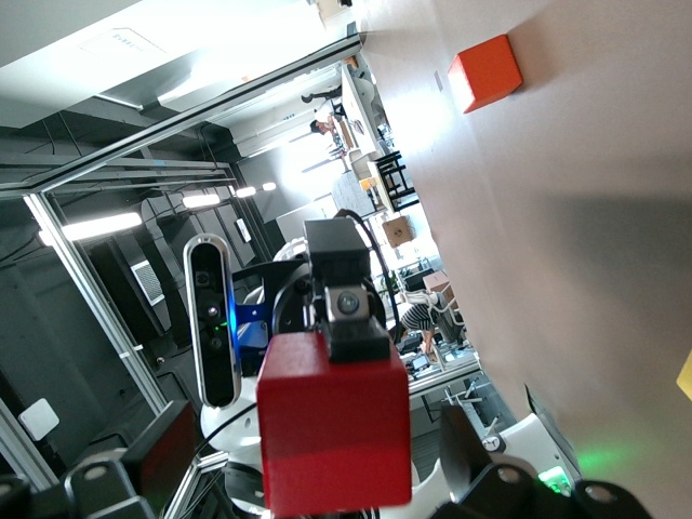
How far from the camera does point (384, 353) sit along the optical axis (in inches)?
7.06

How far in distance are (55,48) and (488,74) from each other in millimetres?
2662

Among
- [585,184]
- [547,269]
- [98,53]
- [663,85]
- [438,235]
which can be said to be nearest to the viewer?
[663,85]

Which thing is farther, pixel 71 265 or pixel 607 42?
pixel 71 265

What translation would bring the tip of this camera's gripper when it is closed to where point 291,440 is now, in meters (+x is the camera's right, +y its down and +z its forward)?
(-0.013, 0.014, 0.007)

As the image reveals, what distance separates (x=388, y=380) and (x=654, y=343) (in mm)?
288

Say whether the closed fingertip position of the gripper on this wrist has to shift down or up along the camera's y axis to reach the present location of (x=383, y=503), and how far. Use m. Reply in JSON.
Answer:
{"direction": "down", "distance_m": 0.044}

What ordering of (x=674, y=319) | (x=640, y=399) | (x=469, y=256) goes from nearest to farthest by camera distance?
(x=674, y=319) < (x=640, y=399) < (x=469, y=256)

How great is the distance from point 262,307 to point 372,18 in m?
0.892

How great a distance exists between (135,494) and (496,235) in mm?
628

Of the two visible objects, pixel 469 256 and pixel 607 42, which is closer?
pixel 607 42

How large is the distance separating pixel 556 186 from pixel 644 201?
121 mm

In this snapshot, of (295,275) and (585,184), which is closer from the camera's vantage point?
(295,275)

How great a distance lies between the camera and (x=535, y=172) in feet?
1.428

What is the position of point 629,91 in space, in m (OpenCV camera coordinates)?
(0.176, -0.106, 0.259)

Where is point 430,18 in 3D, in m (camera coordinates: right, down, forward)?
(0.114, -0.337, 0.577)

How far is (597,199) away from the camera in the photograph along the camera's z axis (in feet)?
1.118

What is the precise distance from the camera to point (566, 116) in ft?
1.112

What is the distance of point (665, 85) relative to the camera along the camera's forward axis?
232mm

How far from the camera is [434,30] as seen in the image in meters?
0.581

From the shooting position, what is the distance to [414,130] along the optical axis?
0.974 metres

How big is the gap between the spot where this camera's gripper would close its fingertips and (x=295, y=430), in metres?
0.016

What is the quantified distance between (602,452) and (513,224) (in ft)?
1.092

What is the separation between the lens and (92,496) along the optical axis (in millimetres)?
97

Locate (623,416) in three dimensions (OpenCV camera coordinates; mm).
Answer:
(301, 171, 455)

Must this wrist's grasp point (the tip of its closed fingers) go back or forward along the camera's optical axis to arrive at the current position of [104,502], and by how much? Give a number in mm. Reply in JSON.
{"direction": "back", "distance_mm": 68}

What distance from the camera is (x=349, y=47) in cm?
125.9
